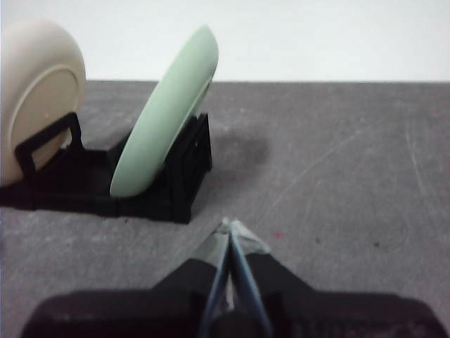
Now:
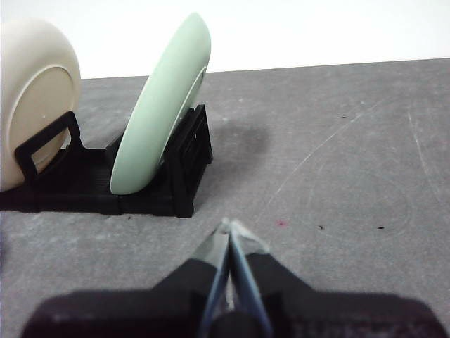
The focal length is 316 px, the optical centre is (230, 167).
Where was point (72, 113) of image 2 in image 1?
[75, 113]
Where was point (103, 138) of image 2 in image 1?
[102, 140]
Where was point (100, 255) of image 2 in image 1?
[95, 257]
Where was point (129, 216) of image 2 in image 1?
[126, 219]
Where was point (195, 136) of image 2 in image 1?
[196, 143]
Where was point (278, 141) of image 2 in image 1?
[277, 153]
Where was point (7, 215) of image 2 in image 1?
[2, 212]
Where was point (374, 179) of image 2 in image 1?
[371, 196]
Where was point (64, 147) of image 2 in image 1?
[64, 147]
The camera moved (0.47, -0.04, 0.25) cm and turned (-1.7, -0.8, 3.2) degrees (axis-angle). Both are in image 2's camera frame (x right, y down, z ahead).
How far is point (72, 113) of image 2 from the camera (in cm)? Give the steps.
In image 1: (75, 113)
Lens distortion: small
With the camera's turn undone = (75, 113) rotated by (1.7, 0.8, -3.2) degrees = (77, 112)
Disparity in x = 77 − 72 = 5 px, too small to triangulate
Estimated depth ≈ 41.0 cm
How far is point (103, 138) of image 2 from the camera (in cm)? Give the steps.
In image 1: (102, 140)
Lens distortion: small
With the camera's turn undone = (102, 140) rotated by (1.7, 0.8, -3.2) degrees = (105, 138)
Disparity in x = 105 − 103 = 2 px, too small to triangulate
Estimated depth ≈ 51.0 cm
